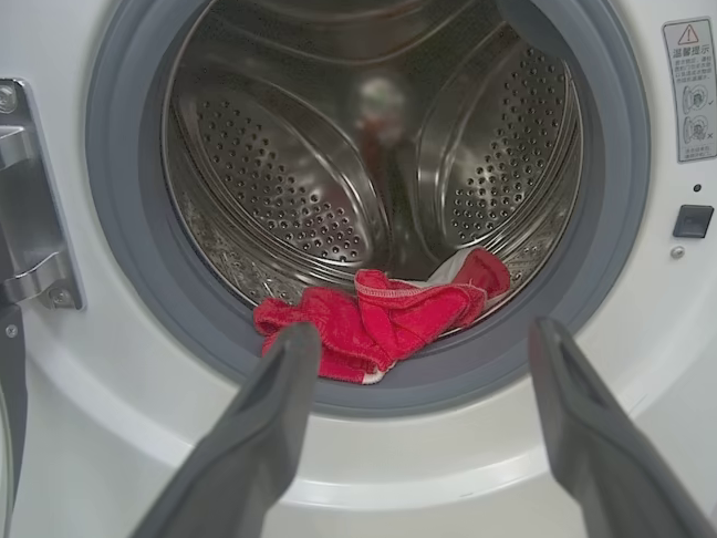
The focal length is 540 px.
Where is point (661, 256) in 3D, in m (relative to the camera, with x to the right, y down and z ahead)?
(0.198, -0.007, 0.335)

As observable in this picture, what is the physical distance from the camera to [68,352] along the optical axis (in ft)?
1.248

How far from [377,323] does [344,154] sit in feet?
1.085

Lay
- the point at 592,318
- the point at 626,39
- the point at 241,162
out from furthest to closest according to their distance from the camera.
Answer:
the point at 241,162
the point at 592,318
the point at 626,39

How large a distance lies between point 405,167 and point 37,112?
0.457 meters

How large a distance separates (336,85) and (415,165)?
5.44 inches

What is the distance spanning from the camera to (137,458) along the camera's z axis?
1.314ft

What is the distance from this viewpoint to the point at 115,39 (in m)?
0.282

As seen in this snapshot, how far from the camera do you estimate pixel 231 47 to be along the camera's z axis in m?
0.605

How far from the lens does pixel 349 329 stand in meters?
0.428

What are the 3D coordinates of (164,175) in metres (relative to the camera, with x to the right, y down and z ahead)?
(-0.126, -0.061, 0.366)

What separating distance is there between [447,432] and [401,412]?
0.137 feet

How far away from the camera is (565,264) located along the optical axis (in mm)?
365

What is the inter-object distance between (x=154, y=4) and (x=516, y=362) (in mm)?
309

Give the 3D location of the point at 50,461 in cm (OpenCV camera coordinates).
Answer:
(-21.7, 13.6, 40.5)

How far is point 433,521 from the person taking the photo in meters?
0.432

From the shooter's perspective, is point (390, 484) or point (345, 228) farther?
point (345, 228)

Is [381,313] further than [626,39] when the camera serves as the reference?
Yes

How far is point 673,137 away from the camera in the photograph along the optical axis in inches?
11.71

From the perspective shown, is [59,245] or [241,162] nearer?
[59,245]

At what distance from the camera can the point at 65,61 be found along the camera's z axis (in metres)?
0.291

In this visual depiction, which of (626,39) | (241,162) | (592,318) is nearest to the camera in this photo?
(626,39)

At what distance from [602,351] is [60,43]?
1.256 ft
